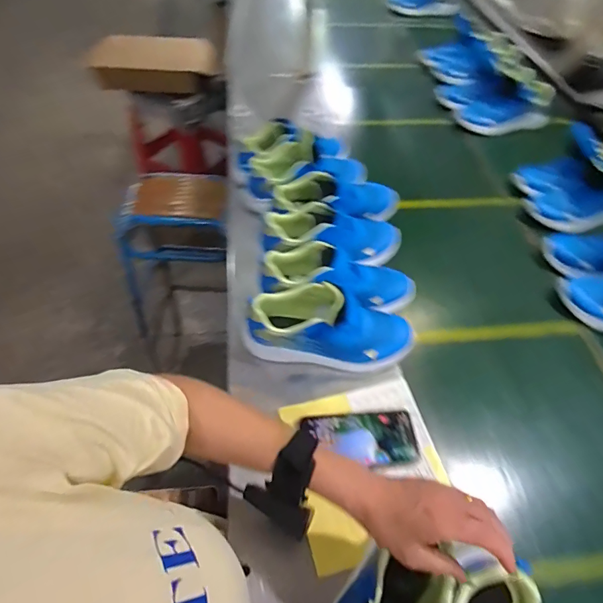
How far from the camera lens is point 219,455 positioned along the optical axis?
1.261 ft

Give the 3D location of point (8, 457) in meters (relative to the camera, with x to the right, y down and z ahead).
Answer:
(-0.146, 0.078, 0.199)

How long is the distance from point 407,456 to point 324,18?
5.659 feet

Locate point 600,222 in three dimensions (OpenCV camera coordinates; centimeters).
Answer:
(61.9, -16.3, 83.1)

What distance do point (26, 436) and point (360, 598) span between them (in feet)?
1.11

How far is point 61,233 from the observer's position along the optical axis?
2.05 m

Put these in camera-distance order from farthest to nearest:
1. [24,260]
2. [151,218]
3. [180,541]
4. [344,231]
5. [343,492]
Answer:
[24,260]
[151,218]
[344,231]
[343,492]
[180,541]

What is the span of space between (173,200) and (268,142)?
1.461 feet

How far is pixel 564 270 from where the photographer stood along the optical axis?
75.0 centimetres

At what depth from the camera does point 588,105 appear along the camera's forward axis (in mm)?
1037

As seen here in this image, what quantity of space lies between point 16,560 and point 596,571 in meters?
0.68

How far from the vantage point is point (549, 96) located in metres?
1.02

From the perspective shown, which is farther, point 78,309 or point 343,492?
point 78,309

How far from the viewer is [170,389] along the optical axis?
0.37m

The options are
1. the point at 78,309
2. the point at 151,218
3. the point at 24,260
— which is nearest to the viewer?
the point at 151,218

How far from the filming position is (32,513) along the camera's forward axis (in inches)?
7.72

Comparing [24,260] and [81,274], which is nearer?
[81,274]

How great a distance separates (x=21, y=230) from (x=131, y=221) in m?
1.43

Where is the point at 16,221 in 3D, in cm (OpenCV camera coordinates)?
(-151.2, -42.4, 212.8)

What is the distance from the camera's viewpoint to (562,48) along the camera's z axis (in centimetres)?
123.5

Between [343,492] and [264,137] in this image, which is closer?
[343,492]

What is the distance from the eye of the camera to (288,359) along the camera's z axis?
0.62 metres

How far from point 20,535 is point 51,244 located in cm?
229.9
